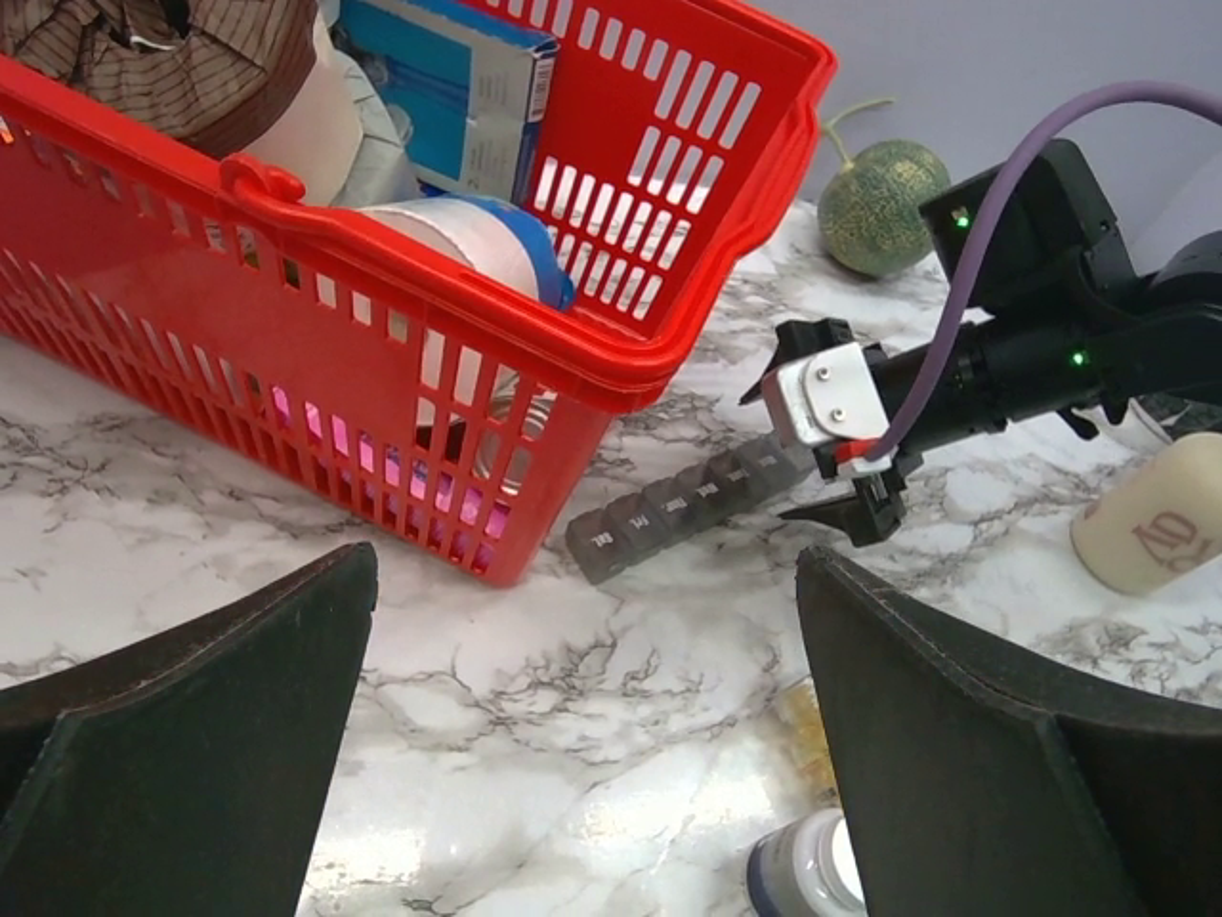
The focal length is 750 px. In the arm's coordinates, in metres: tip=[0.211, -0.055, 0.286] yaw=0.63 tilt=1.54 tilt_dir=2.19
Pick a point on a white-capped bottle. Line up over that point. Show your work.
White-capped bottle: pixel (804, 868)
Going straight down, the gripper lands at: (466, 847)
Gap right in the image ≈ 0.145 m
Gap up in the image ≈ -0.015 m
Image right, in the arm's axes = (cos(yaw), sin(yaw)) = (cos(0.63), sin(0.63)) = (0.808, 0.589)
Image up, in the arm's axes = (-sin(yaw), cos(yaw)) = (-0.589, 0.808)
Move = gap right · image right + gap up · image up = 0.145 · (0.808, 0.589) + (-0.015) · (-0.589, 0.808) = (0.126, 0.073) m
Target = tip + move = (0.211, -0.055) + (0.126, 0.073) = (0.337, 0.018) m
Length of the move = √(0.126² + 0.073²) = 0.146 m
Lined up to begin with (within 0.02 m)? 0.146 ≥ 0.02, so no
